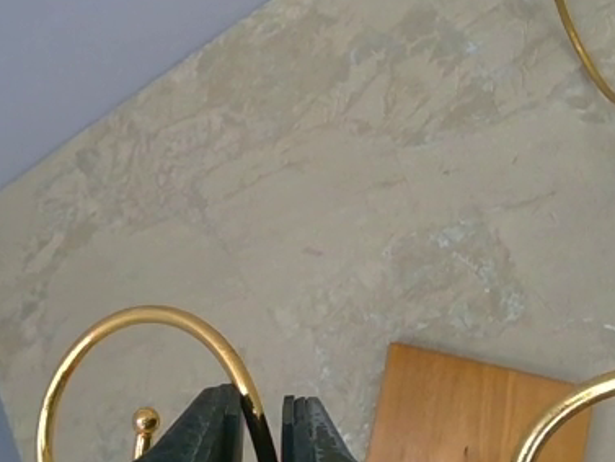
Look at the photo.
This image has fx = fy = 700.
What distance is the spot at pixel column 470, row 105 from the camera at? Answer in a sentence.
The distance between the lens and the spot at pixel column 470, row 105 is 462 millimeters.
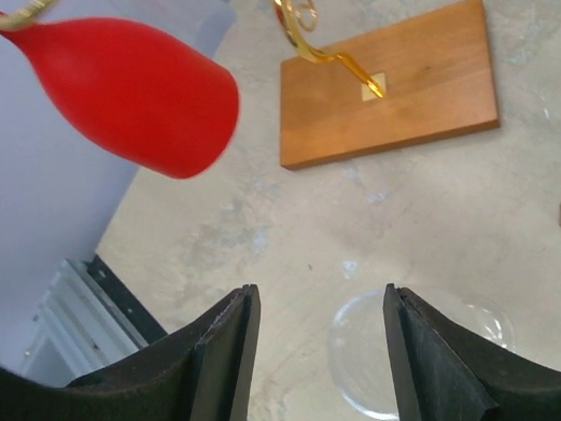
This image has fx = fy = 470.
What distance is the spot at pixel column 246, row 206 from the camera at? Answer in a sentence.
The distance between the lens and the spot at pixel column 246, row 206 is 508 millimeters.
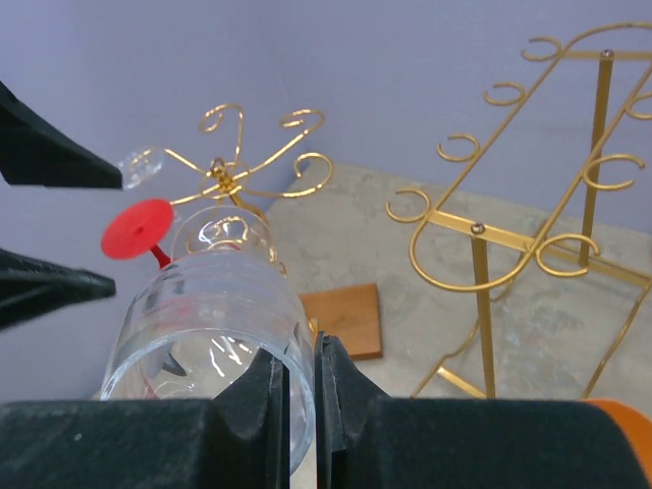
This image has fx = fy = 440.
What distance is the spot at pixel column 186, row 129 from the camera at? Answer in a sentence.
The distance between the lens and the spot at pixel column 186, row 129 is 749 millimeters.
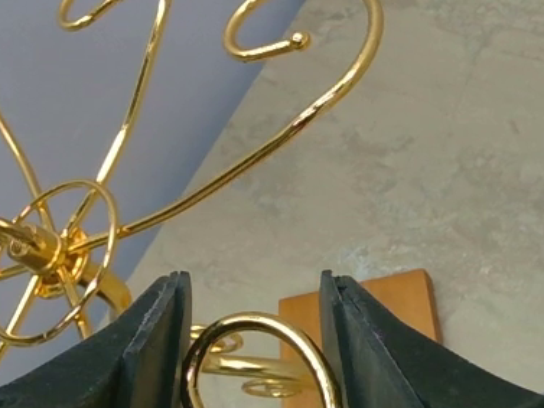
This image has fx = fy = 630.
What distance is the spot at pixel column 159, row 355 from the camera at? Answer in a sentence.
The distance between the lens and the spot at pixel column 159, row 355 is 102 millimeters.
